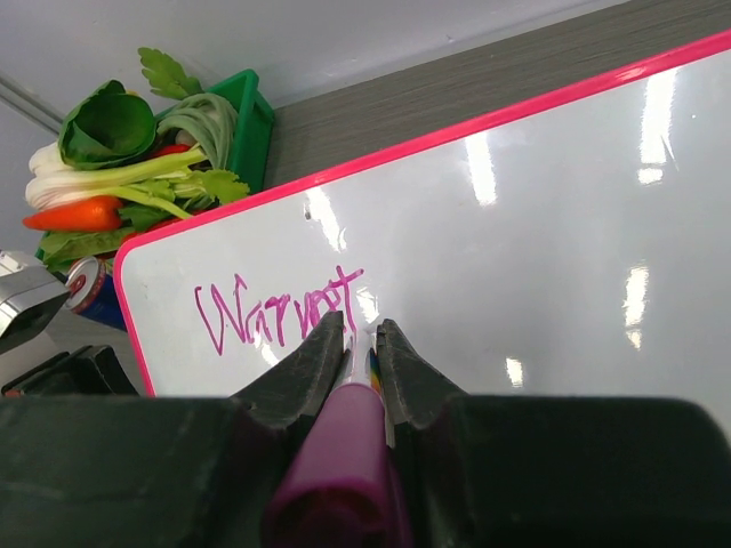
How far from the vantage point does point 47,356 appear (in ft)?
0.878

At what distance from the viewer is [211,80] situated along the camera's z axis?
0.615 meters

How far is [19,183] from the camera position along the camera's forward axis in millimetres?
698

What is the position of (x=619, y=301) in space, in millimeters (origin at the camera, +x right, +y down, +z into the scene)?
(90, 10, 159)

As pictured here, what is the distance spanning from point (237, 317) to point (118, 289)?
0.089 meters

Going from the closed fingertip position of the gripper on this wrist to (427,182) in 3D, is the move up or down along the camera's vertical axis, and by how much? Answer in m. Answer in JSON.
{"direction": "up", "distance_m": 0.055}

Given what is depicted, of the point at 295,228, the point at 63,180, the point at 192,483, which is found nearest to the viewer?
the point at 192,483

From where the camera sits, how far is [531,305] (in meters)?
0.172

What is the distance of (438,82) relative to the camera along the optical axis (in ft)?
1.528

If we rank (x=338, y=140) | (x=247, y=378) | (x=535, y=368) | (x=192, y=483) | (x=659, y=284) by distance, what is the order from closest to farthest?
(x=192, y=483), (x=659, y=284), (x=535, y=368), (x=247, y=378), (x=338, y=140)

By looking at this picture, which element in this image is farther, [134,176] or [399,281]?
[134,176]

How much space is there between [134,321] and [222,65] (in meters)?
0.446

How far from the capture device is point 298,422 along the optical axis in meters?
0.064

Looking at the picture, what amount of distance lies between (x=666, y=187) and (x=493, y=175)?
0.057 metres

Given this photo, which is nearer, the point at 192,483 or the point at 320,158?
the point at 192,483

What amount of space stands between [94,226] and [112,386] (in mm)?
323

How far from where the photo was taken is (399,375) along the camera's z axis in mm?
94

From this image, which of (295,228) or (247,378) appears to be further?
(247,378)

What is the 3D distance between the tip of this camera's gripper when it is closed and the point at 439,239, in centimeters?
5.6

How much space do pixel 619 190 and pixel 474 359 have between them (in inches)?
3.27

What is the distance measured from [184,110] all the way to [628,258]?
0.500 m

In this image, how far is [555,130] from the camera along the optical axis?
0.515 feet

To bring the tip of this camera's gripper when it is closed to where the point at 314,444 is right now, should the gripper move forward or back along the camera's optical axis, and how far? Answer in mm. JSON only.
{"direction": "back", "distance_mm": 86}

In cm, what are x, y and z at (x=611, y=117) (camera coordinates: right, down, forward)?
(8.2, -5.3, 14.9)

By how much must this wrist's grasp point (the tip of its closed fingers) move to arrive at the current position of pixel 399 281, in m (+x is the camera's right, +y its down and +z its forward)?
(0.017, -0.015, 0.044)

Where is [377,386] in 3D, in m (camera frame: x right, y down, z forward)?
(0.002, 0.025, 0.098)

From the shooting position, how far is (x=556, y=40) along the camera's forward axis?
1.363 feet
